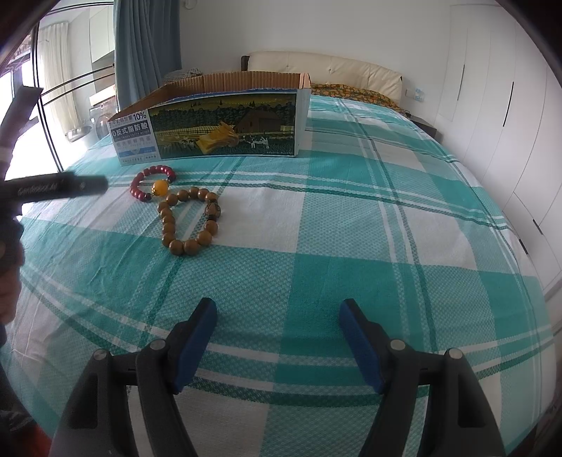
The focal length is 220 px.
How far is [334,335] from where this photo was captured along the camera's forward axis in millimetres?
109

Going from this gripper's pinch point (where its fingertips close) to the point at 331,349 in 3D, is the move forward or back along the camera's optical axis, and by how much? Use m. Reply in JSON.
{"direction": "back", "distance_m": 0.025}

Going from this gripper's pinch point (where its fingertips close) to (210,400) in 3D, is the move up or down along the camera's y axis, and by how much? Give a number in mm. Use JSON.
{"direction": "down", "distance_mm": 42}

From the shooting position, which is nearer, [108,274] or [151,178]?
[108,274]

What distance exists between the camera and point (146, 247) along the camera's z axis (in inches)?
5.91

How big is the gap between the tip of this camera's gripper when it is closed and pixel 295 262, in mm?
30

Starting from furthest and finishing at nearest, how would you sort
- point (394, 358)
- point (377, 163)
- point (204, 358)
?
1. point (377, 163)
2. point (204, 358)
3. point (394, 358)

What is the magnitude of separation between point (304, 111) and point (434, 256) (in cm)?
20.4

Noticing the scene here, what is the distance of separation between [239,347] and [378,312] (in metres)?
0.084

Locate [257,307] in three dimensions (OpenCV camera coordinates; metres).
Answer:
(-0.011, 0.037, 0.122)

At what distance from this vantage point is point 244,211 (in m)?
0.178

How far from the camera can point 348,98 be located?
1618 mm

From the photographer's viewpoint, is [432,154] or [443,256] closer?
[443,256]

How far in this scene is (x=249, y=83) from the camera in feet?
1.060

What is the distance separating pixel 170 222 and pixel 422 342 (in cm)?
19.7

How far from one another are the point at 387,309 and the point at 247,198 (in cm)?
14.5

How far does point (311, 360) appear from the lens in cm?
10.0

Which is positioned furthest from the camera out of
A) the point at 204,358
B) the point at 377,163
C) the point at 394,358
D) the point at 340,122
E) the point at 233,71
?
the point at 233,71

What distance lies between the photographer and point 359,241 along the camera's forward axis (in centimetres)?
15.7

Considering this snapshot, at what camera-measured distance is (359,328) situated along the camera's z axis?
0.278 ft

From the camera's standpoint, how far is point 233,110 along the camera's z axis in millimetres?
203

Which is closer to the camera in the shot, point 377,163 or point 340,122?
point 377,163

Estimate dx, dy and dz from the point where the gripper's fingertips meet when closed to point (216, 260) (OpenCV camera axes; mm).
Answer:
(-43, -25, 15)

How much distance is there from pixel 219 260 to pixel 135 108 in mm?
342

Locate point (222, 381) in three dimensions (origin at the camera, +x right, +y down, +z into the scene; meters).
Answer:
(-0.028, 0.070, 0.091)

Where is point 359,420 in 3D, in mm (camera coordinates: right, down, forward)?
(41, 89, 75)

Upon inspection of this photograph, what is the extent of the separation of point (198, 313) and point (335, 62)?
2423 mm
